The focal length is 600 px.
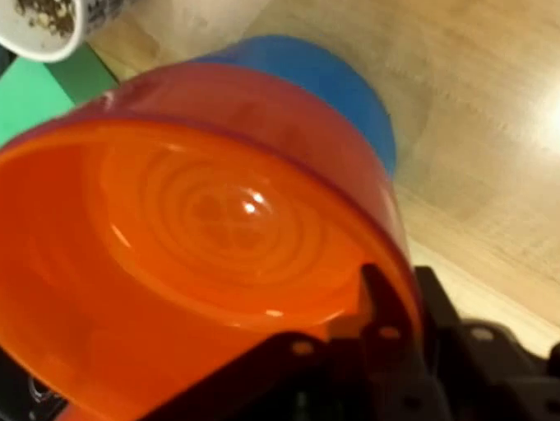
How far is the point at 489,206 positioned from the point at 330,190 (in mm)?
164

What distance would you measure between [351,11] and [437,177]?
80 millimetres

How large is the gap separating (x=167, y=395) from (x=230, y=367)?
0.328 ft

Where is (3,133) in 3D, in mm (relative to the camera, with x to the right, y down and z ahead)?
(-148, -41, 329)

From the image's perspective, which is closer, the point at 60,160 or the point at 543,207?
the point at 60,160

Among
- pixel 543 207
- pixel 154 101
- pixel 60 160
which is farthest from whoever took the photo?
pixel 543 207

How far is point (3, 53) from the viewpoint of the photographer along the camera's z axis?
0.33m

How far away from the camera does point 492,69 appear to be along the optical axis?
0.730ft

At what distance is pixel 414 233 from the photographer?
0.29 meters

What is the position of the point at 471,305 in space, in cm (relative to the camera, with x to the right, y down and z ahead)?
(9.8, 4.9, 30.6)

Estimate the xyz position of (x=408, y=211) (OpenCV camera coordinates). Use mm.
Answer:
(62, 0, 288)

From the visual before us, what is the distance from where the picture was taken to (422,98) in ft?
0.81

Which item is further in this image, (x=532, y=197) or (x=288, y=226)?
(x=532, y=197)

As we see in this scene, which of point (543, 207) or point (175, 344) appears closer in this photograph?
point (175, 344)

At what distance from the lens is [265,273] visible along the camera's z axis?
0.20 m

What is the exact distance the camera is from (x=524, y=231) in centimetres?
25.9

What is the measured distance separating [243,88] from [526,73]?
0.413ft

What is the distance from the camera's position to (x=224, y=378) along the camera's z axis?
0.352 ft

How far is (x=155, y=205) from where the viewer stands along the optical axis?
0.629 ft

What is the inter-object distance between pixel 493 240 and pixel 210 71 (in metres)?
0.18

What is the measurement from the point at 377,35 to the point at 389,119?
1.44 inches

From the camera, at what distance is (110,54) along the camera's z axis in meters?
0.32

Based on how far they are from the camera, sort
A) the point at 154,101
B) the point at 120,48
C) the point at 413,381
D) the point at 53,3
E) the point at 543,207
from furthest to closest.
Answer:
the point at 120,48 → the point at 53,3 → the point at 543,207 → the point at 154,101 → the point at 413,381
